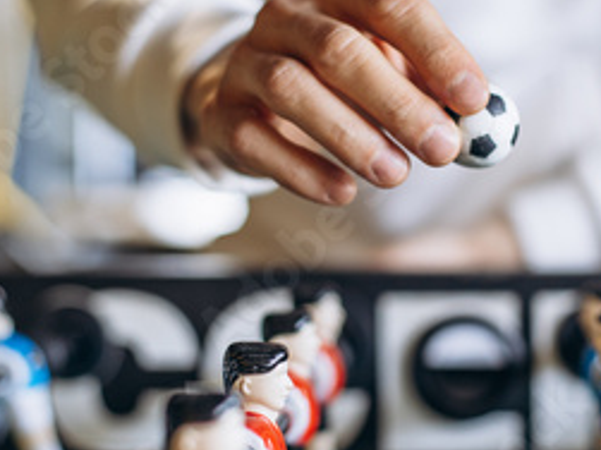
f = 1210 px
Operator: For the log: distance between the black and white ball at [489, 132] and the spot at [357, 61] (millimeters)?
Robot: 65 mm
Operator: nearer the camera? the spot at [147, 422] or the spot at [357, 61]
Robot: the spot at [357, 61]
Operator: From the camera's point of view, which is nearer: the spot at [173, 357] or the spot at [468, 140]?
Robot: the spot at [468, 140]
